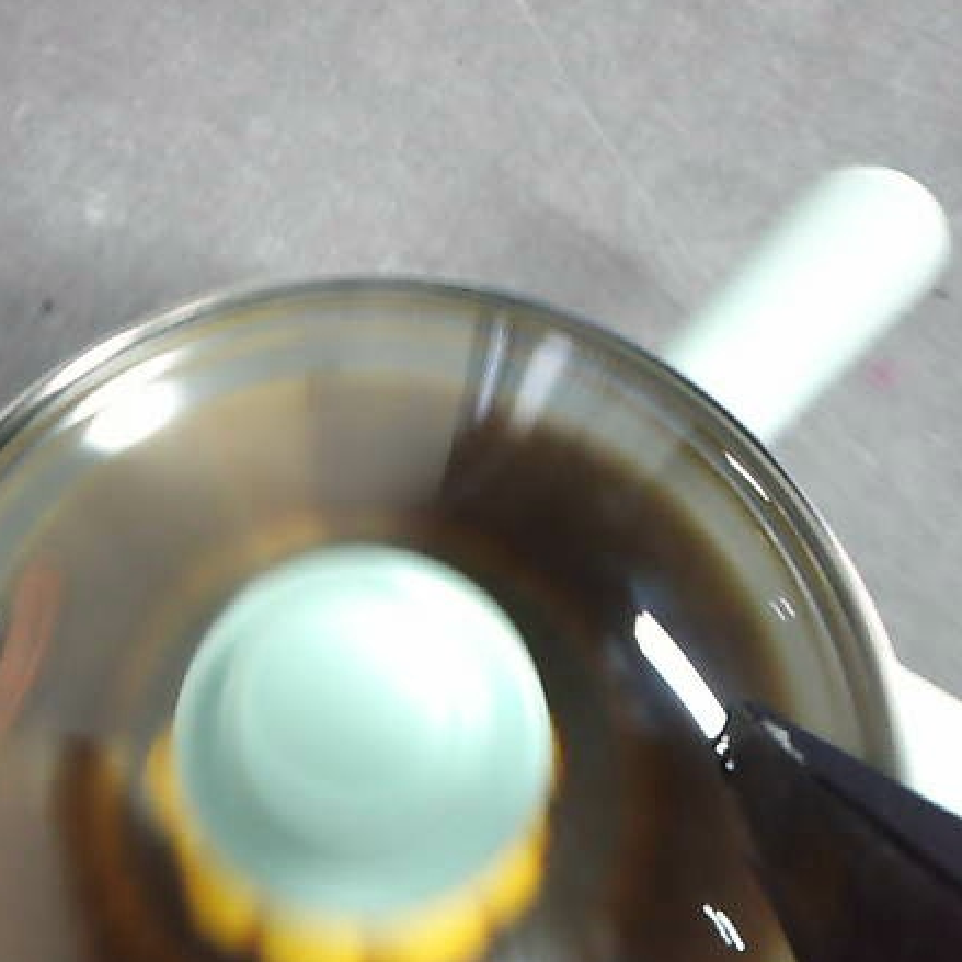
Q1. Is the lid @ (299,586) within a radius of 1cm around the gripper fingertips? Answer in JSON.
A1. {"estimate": false}

